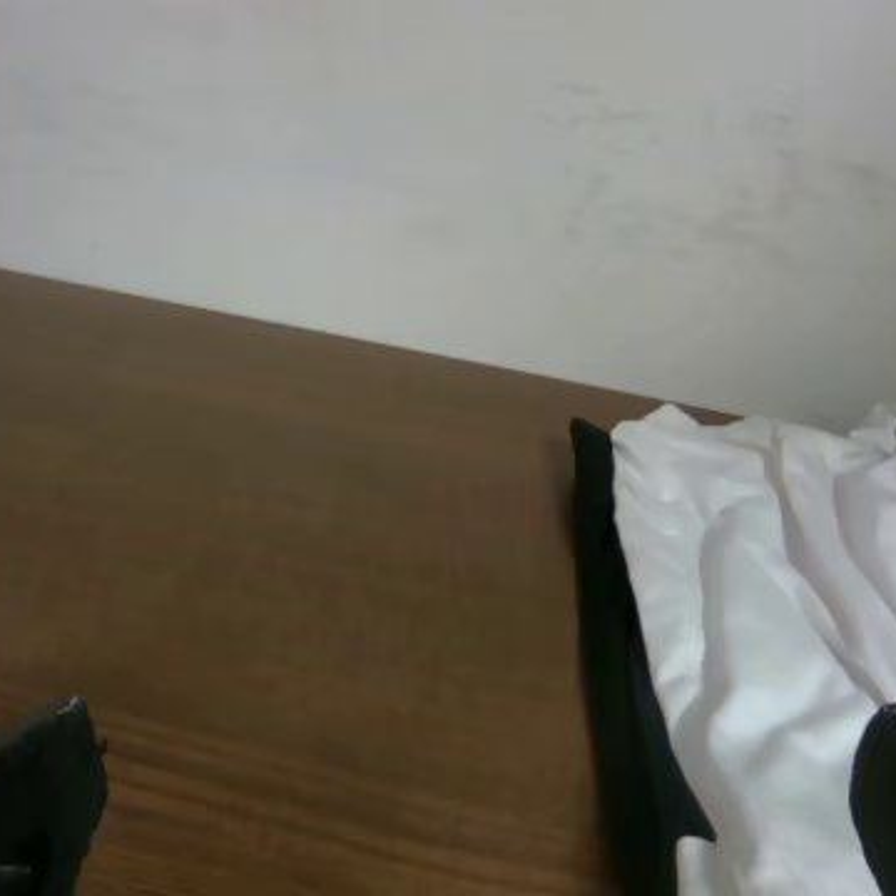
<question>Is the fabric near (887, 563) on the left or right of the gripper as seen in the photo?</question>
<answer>right</answer>
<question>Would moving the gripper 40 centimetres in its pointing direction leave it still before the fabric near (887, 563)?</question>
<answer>No</answer>
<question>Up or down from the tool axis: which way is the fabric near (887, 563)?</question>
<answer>Down</answer>
